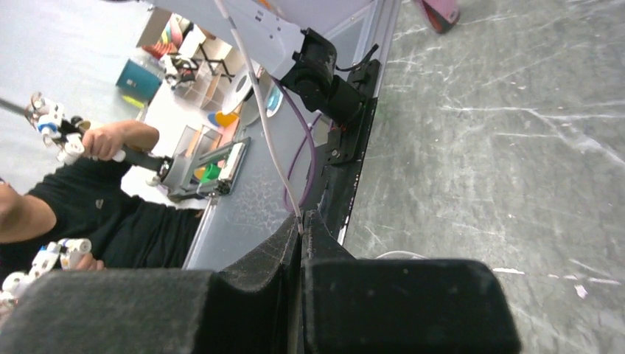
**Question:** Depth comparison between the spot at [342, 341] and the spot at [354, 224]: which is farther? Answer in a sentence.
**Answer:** Of the spot at [342, 341] and the spot at [354, 224], the camera is farther from the spot at [354, 224].

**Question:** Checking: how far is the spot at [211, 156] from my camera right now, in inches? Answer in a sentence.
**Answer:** The camera's distance to the spot at [211, 156] comes out to 39.3 inches.

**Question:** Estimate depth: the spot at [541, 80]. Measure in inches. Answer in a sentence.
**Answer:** The camera sees the spot at [541, 80] at a depth of 12.7 inches.

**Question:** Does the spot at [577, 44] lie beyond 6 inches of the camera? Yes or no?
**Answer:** Yes.

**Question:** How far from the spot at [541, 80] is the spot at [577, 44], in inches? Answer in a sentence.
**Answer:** The direct distance between the spot at [577, 44] and the spot at [541, 80] works out to 1.7 inches.

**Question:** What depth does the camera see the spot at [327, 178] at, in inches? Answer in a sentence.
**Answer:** The z-distance from the camera to the spot at [327, 178] is 20.4 inches.

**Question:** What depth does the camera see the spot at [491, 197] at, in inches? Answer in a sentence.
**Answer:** Along the camera's viewing axis, the spot at [491, 197] is 12.2 inches out.

